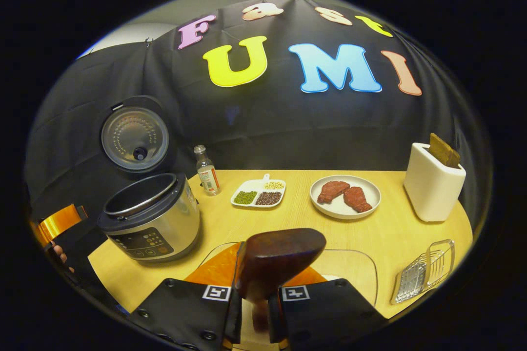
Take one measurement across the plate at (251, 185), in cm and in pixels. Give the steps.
Physical size: about 16.8 cm
Opposite edges: (236, 190), (284, 190)
Size in the image = 284 - 236 = 48 px
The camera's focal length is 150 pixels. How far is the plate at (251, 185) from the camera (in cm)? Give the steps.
Distance from the camera = focal length * physical size / size in the image = 150 * 16.8 / 48 = 52.5 cm
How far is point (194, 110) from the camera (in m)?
0.66
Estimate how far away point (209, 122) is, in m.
0.67
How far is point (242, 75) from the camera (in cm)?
50.9
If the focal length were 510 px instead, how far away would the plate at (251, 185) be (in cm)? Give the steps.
Distance from the camera = focal length * physical size / size in the image = 510 * 16.8 / 48 = 178.5 cm
